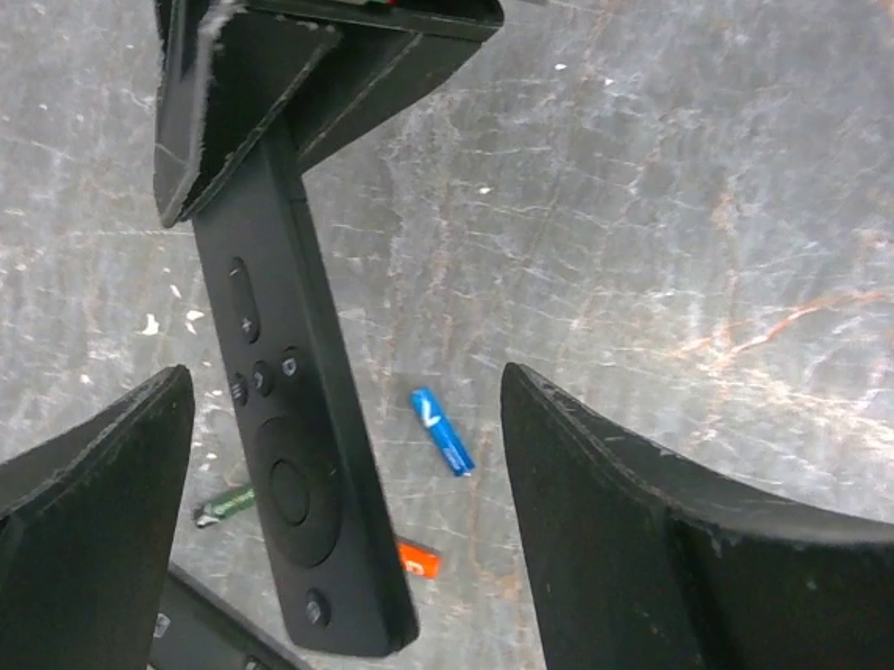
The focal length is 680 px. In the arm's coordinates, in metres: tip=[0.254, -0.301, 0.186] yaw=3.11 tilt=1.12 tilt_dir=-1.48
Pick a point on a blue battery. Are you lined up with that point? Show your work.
Blue battery: pixel (429, 411)
Going straight down, the gripper lands at: (345, 381)
Gap right in the picture ≈ -0.003 m
Gap up in the picture ≈ 0.003 m
Picture right, in the arm's axes = (cos(yaw), sin(yaw)) = (cos(3.11), sin(3.11)) = (-1.000, 0.032)
Picture up, in the arm's axes = (-sin(yaw), cos(yaw)) = (-0.032, -1.000)
Move = gap right * picture right + gap up * picture up = -0.003 * (-1.000, 0.032) + 0.003 * (-0.032, -1.000) = (0.003, -0.003) m
New position = tip + move = (0.254, -0.301) + (0.003, -0.003) = (0.257, -0.304) m
Length of the move = sqrt(0.003^2 + (-0.003)^2) = 0.004 m
Lined up (within 0.02 m)? 0.004 < 0.02, so yes
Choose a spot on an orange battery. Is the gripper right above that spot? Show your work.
Orange battery: pixel (424, 559)
Going straight down, the gripper lands at: (345, 381)
Gap right in the picture ≈ -0.008 m (measured in the arm's xy plane; from this camera angle, the point appears right of the landing spot)
Gap up in the picture ≈ -0.062 m
Picture right, in the arm's axes = (cos(yaw), sin(yaw)) = (cos(3.11), sin(3.11)) = (-1.000, 0.032)
Picture up, in the arm's axes = (-sin(yaw), cos(yaw)) = (-0.032, -1.000)
Move = gap right * picture right + gap up * picture up = -0.008 * (-1.000, 0.032) + (-0.062) * (-0.032, -1.000) = (0.010, 0.062) m
New position = tip + move = (0.254, -0.301) + (0.010, 0.062) = (0.264, -0.239) m
Length of the move = sqrt(0.010^2 + 0.062^2) = 0.063 m
Lined up (within 0.02 m)? 0.063 >= 0.02, so no
